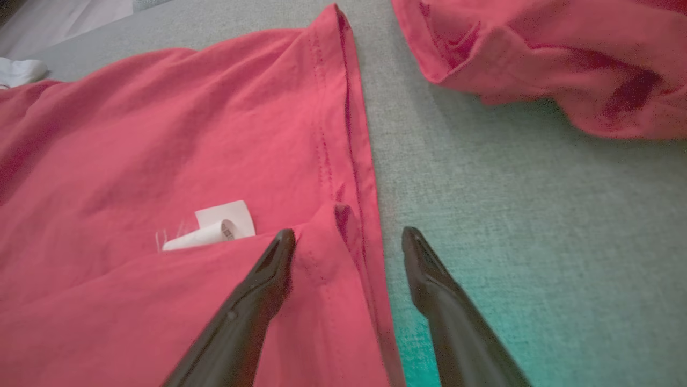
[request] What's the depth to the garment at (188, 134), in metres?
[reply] 0.143 metres
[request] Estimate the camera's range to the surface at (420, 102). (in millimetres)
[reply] 136 millimetres
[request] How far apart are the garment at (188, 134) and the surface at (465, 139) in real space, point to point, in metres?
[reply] 0.144 metres
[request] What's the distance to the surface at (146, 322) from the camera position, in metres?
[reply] 0.106 metres
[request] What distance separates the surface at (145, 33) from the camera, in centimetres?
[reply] 21.6 centimetres
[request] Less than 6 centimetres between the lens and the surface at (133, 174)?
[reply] no
